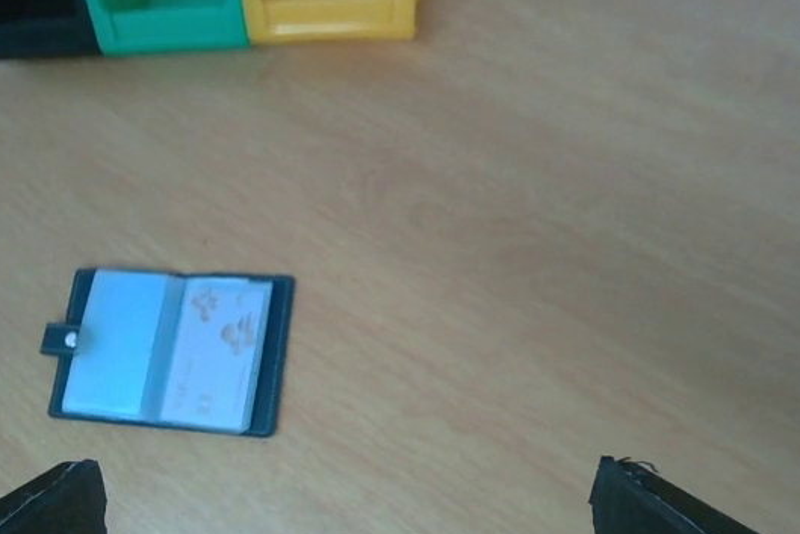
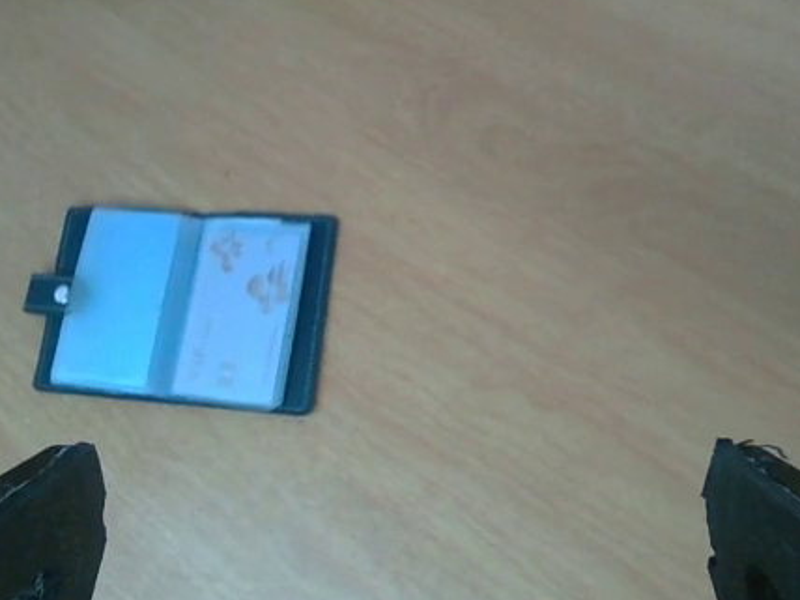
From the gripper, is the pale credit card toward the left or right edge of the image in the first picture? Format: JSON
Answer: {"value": "left"}
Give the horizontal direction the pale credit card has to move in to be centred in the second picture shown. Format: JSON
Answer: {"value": "right"}
